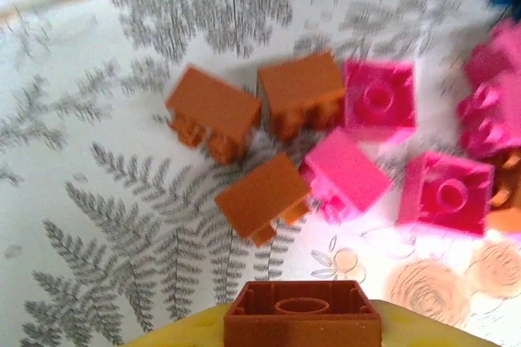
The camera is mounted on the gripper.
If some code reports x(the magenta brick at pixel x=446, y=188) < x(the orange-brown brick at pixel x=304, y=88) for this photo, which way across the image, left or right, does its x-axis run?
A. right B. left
B
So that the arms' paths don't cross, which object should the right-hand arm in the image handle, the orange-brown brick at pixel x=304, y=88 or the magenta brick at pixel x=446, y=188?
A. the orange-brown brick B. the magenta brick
B
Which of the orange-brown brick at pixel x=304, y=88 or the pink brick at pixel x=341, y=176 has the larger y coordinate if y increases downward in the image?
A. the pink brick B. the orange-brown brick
A
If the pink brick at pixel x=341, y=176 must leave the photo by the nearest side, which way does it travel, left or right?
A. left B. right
B
